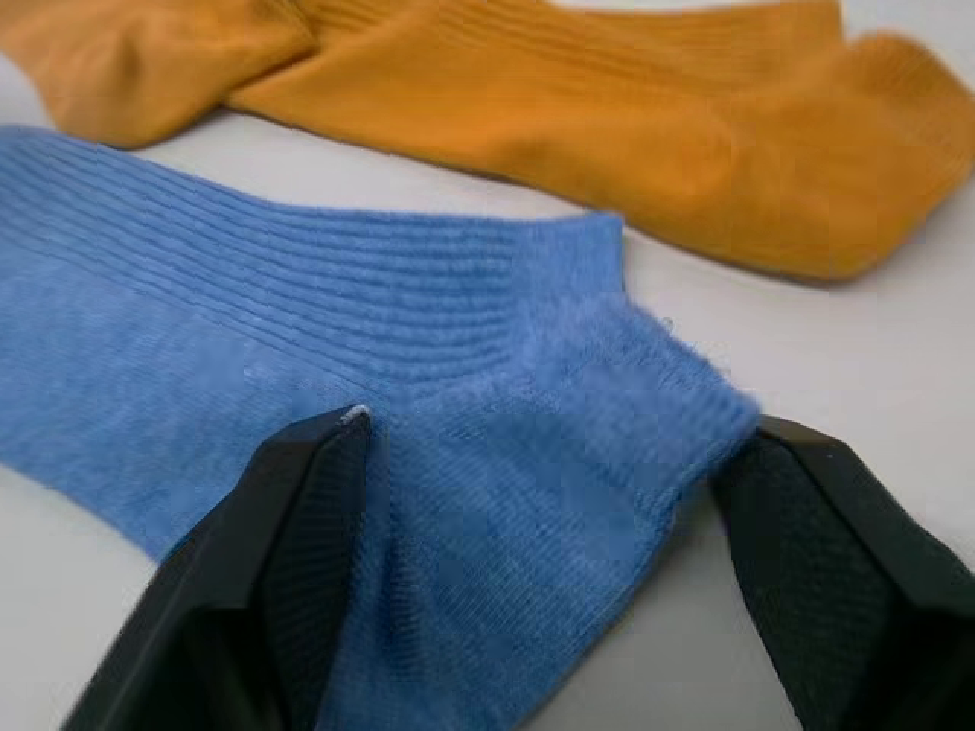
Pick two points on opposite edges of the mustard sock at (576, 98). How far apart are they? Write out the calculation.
True size ≈ 15.6 cm
Opposite edges: (322, 43), (961, 181)
Size in the image = √((961 - 322)² + (181 - 43)²) = 654 px
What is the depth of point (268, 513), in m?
0.065
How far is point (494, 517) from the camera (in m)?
0.087
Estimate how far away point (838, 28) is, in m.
0.145
